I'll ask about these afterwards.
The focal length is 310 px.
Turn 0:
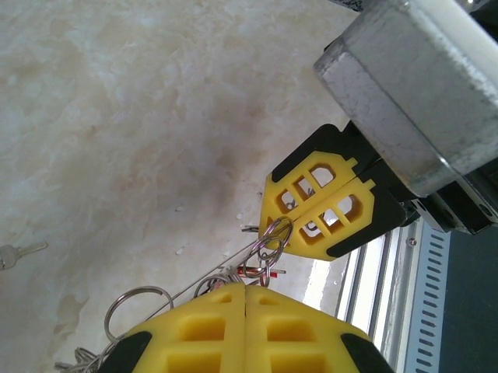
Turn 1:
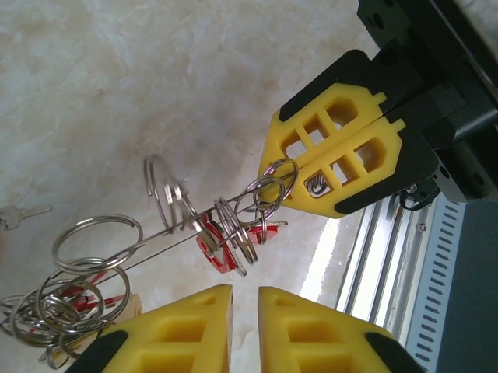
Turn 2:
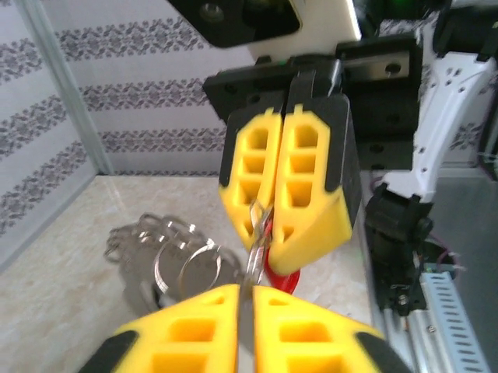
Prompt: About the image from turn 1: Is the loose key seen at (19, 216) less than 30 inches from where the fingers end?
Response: yes

